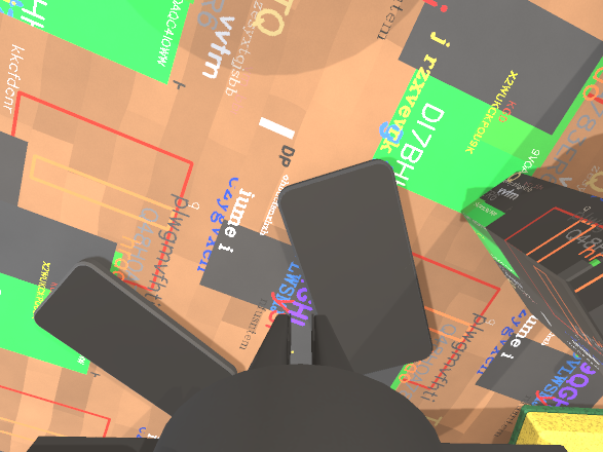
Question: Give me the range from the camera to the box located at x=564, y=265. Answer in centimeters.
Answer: 14.6 cm.

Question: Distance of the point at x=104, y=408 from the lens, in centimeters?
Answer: 28.6 cm.

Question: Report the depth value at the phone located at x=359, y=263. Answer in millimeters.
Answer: 236 mm.

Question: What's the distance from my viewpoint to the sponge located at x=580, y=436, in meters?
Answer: 0.263 m.

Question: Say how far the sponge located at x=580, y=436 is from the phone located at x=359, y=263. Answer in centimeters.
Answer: 21.6 cm.

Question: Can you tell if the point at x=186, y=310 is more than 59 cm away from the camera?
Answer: No.

